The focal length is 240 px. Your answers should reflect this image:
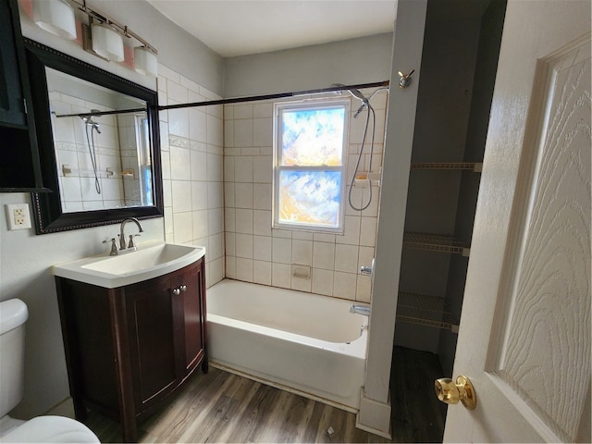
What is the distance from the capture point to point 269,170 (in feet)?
7.55

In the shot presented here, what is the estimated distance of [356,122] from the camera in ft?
6.57

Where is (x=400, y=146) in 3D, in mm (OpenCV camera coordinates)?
(475, -341, 1104)

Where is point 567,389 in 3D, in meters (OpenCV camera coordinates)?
(0.35, 0.21, 0.31)

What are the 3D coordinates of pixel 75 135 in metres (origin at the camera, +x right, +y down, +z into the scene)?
(-1.18, -0.46, 1.30)

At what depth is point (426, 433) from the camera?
4.37 ft

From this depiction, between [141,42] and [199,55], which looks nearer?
[141,42]

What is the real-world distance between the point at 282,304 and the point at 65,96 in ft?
6.89

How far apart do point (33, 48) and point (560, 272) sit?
1908 millimetres

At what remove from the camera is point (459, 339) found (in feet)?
1.98

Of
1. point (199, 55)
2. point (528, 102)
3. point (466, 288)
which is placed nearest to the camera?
point (528, 102)

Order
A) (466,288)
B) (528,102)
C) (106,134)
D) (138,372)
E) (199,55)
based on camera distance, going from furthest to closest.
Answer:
(199,55) → (106,134) → (138,372) → (466,288) → (528,102)

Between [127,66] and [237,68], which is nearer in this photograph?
[127,66]

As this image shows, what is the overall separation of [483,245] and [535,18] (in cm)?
40

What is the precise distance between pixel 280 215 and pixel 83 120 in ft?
5.07

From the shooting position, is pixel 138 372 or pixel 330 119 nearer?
pixel 138 372

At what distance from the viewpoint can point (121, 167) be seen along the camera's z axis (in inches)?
61.4

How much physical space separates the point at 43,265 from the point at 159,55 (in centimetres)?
149

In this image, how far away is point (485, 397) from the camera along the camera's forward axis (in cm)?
47

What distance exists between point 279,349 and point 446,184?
64.1 inches

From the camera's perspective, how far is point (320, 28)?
1.82 metres

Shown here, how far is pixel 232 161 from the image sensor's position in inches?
94.9

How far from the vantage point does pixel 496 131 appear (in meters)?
0.50
